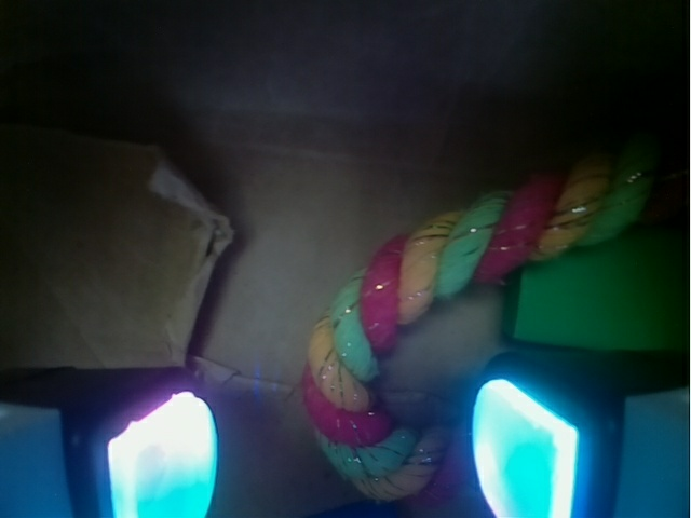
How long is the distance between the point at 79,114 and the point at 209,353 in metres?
0.069

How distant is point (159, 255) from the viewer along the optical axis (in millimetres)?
85

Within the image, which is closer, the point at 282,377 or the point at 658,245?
the point at 658,245

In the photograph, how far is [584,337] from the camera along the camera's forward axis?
6.7 centimetres

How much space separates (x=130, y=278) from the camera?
0.086m

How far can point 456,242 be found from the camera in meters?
0.065

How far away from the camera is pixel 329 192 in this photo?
84 mm

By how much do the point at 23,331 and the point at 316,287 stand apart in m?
0.080

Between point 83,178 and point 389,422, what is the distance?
94 millimetres

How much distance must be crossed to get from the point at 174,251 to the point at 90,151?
0.034m

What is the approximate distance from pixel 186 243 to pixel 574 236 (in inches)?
3.18

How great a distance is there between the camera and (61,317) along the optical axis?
8.8cm

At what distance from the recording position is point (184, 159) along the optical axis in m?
0.085

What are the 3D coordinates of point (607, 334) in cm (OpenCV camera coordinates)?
(5.4, 1.4, 6.5)

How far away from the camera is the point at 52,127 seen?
0.087 meters

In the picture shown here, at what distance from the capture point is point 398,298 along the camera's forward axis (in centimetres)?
6.8

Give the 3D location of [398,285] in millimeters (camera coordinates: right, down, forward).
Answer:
(13, 4, 68)

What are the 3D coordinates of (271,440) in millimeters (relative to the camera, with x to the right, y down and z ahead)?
(-14, 43, 86)

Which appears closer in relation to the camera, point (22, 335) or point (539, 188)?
point (539, 188)

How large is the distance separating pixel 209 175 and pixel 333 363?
0.171ft

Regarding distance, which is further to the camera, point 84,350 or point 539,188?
point 84,350
